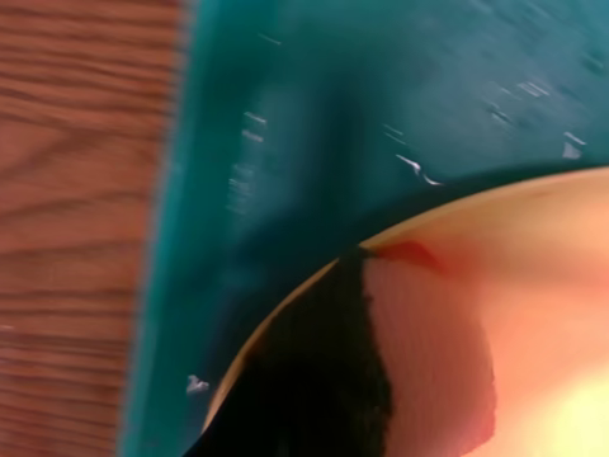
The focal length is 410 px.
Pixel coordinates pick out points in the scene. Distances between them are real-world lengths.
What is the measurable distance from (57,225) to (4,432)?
0.279 ft

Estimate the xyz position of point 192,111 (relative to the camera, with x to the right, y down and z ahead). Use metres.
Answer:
(-0.028, -0.030, 0.102)

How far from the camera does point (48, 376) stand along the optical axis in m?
0.131

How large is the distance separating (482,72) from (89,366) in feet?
0.448

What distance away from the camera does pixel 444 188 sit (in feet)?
0.311

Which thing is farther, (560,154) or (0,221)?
(0,221)

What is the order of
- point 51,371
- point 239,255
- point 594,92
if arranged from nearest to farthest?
point 594,92, point 239,255, point 51,371

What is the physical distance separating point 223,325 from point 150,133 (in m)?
0.056

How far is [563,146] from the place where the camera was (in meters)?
0.089

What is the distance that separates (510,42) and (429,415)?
0.083 m

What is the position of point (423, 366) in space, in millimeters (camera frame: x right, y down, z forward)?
(27, 31, 94)

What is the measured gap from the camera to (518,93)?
0.089 m

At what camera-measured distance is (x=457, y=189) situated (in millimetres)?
94

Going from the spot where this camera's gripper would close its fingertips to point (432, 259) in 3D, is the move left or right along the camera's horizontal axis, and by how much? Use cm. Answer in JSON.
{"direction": "right", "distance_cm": 3.7}

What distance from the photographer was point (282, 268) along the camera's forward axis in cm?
10.8

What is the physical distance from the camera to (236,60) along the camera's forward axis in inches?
3.80

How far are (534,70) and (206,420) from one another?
0.415ft

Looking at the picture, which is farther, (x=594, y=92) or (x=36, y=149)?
(x=36, y=149)

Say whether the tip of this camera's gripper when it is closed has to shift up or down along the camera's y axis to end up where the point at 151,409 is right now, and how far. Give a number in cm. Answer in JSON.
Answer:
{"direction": "down", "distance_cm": 2.3}

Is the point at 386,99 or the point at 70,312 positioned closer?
the point at 386,99

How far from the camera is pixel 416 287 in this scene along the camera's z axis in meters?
0.097

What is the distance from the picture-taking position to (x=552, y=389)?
100 millimetres

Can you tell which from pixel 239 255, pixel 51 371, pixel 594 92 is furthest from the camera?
pixel 51 371

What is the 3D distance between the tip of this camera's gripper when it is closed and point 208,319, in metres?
0.030

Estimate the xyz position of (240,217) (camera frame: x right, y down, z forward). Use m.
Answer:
(-0.017, -0.003, 0.106)

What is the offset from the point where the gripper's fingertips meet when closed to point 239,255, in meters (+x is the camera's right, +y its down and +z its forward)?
(-0.011, -0.027, 0.014)

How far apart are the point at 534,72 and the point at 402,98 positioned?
27mm
